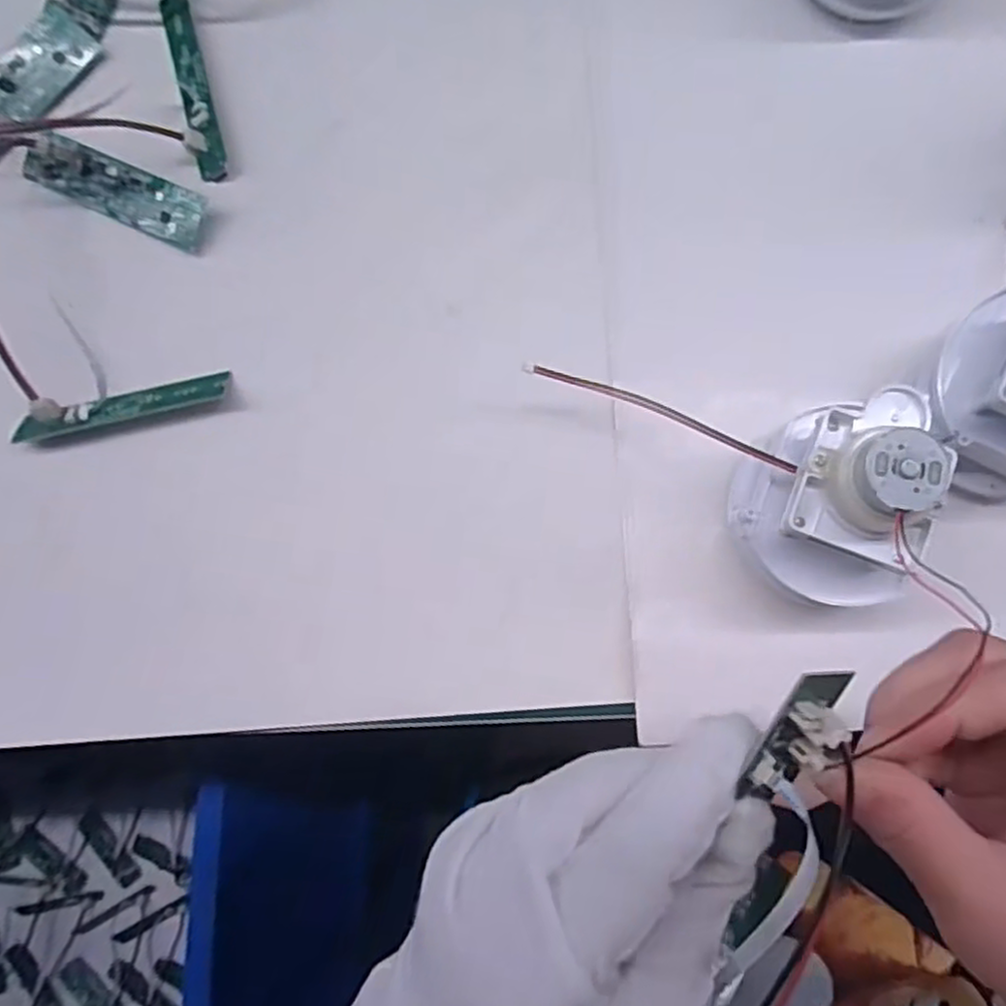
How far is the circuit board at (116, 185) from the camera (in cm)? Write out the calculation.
Endpoints: (24, 151), (206, 230)
True span ≈ 8.0 cm
Span in pixels = √((206 − 24)² + (230 − 151)²) = 198 px
Focal length ≈ 720 px
Distance = focal length × true span / span in pixels = 720 × 8.0 / 198 = 29.1 cm
